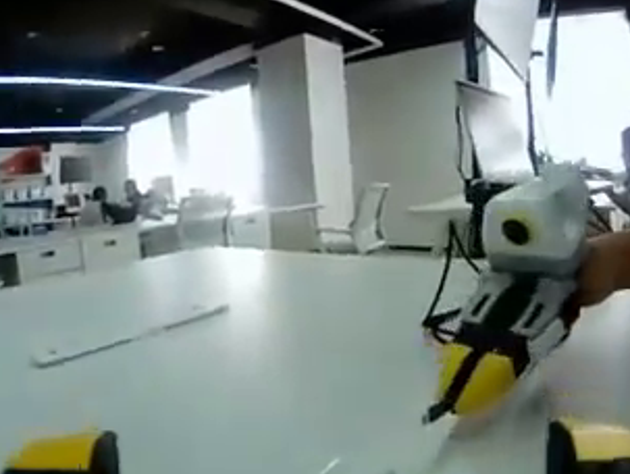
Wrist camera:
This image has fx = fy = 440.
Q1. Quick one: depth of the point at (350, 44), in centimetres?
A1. 517.6 cm

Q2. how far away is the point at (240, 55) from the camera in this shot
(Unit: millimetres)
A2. 5246 mm

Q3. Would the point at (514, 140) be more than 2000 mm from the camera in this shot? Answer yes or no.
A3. No

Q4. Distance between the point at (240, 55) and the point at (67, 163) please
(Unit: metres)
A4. 2.616 m

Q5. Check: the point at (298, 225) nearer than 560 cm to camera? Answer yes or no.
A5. Yes

